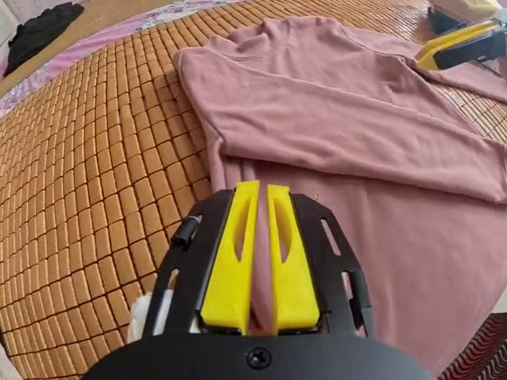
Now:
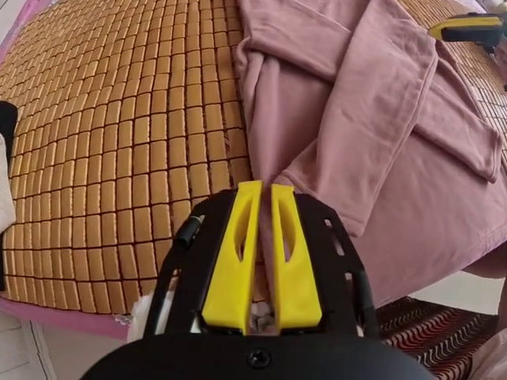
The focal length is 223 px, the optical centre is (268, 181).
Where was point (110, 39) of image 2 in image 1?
[49, 177]
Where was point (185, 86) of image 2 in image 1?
[146, 236]
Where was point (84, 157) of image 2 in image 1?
[72, 341]
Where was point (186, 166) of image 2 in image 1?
hidden
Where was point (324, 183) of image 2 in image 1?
hidden
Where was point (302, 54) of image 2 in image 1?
[270, 151]
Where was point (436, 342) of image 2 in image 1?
[490, 361]
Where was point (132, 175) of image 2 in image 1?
hidden
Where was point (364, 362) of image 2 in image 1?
on the gripper
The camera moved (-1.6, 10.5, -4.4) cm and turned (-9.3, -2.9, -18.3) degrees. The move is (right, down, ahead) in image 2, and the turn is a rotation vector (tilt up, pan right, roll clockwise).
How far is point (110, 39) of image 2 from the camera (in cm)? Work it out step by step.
In image 1: (49, 177)
Lens distortion: too large to triangulate
Depth by eye ≈ 28.8 cm
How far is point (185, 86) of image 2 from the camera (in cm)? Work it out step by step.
In image 1: (146, 236)
Lens distortion: too large to triangulate
Depth by eye ≈ 26.4 cm
